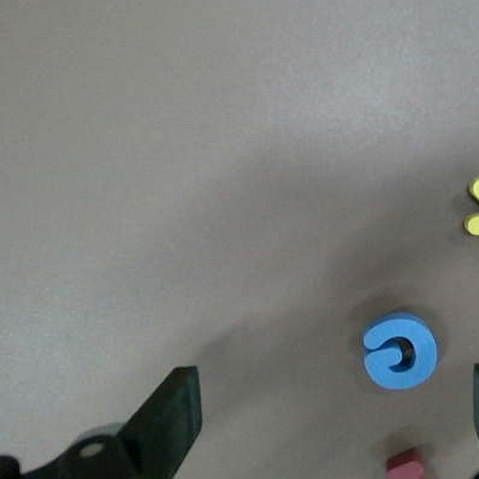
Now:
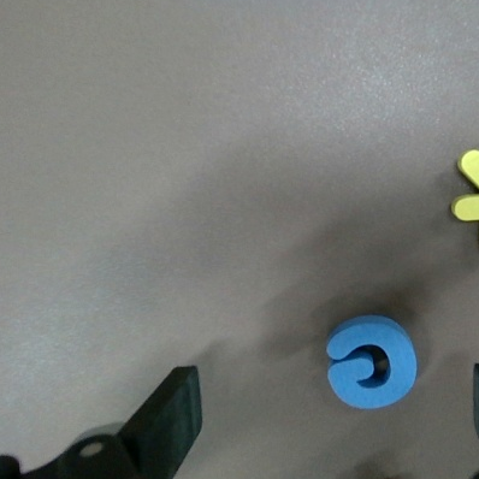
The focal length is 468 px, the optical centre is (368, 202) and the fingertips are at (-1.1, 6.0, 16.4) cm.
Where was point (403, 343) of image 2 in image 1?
[426, 335]
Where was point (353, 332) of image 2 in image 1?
[385, 327]
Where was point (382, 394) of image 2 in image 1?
[408, 377]
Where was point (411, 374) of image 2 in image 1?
[432, 361]
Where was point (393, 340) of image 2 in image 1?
[418, 333]
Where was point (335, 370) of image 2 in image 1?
[370, 357]
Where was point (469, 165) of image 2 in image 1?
out of view
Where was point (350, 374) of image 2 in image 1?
[383, 361]
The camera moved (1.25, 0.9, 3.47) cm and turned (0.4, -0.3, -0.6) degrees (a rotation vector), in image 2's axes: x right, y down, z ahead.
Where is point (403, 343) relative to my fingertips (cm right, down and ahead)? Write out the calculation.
Same point in image 1: (426, 335)
Lens distortion: small
Without the rotation = (426, 335) rotated by (-0.4, 0.3, 0.6) degrees = (427, 339)
Disparity in x = 427 - 403 = 24 px
Pixels from centre = 427 - 368 = 59 px
Depth = (focal length * move right - pixels from centre * move ahead) / disparity = (468 * 1.25 - 59 * 3.47) / 24 = (585 - 204.73) / 24 = 380.27 / 24 = 15.8 cm
Right of the camera = (x - centre x) * depth / focal length = (403 - 368) * 15.8 / 468 = 1.2 cm
Down from the camera = (y - centre y) * depth / focal length = (343 - 202) * 15.8 / 468 = 4.8 cm
Offset = (right, down, depth) - fingertips = (1.2, 4.8, 15.8) - (-1.1, 6.0, 16.4) = (2.3, -1.2, -0.6) cm
Would the fingertips close on that exact spot? maybe
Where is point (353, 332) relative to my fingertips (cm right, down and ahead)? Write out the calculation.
Same point in image 1: (385, 327)
Lens distortion: small
Without the rotation = (385, 327) rotated by (-0.4, 0.3, 0.6) degrees = (386, 331)
Disparity in x = 386 - 353 = 33 px
Pixels from centre = 386 - 368 = 18 px
Depth = (focal length * move right - pixels from centre * move ahead) / disparity = (468 * 1.25 - 18 * 3.47) / 33 = (585 - 62.46) / 33 = 522.54 / 33 = 15.8 cm
Right of the camera = (x - centre x) * depth / focal length = (353 - 368) * 15.8 / 468 = -0.5 cm
Down from the camera = (y - centre y) * depth / focal length = (332 - 202) * 15.8 / 468 = 4.4 cm
Offset = (right, down, depth) - fingertips = (-0.5, 4.4, 15.8) - (-1.1, 6.0, 16.4) = (0.6, -1.6, -0.6) cm
Would the fingertips close on that exact spot? maybe
